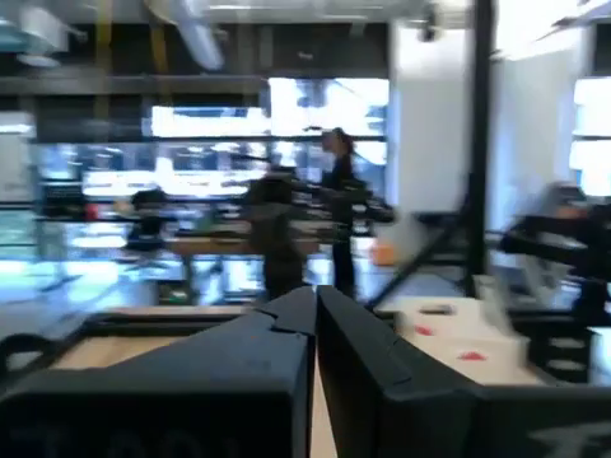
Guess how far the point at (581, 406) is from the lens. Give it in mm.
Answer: Roughly 37 mm.
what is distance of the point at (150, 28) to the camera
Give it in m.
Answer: Roughly 4.216 m.
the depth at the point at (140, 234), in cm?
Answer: Roughly 353.8 cm.
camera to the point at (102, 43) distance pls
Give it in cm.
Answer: Roughly 416.2 cm.
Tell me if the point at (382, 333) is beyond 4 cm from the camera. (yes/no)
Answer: Yes.
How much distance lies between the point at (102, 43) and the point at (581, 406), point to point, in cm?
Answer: Roughly 505.0 cm.
